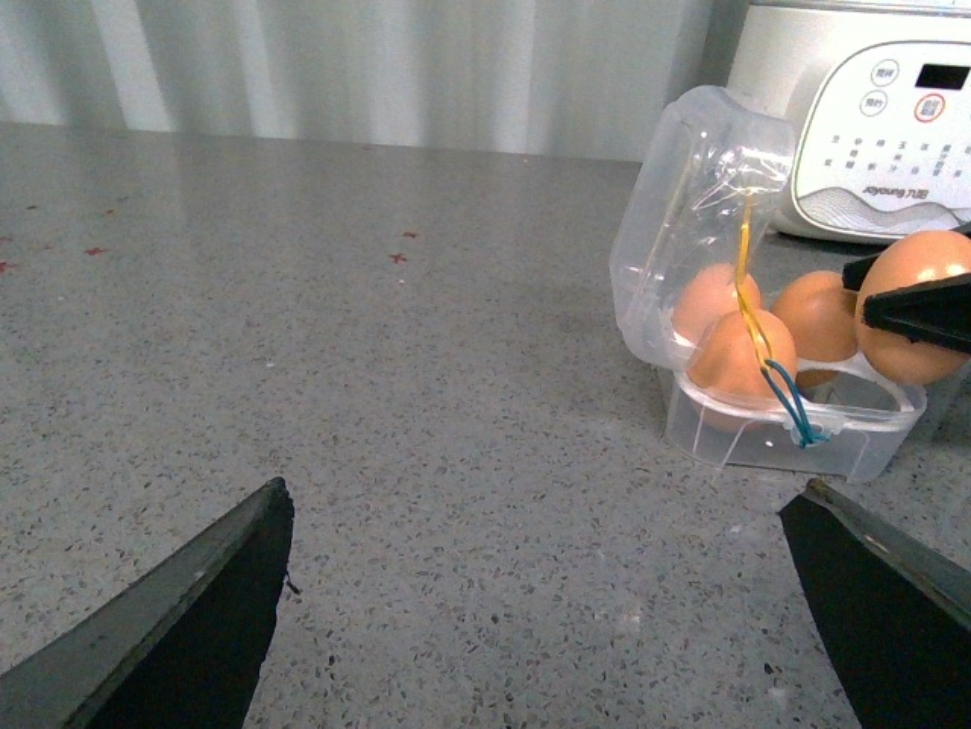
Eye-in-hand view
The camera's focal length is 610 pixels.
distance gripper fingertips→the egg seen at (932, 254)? roughly 20.3 cm
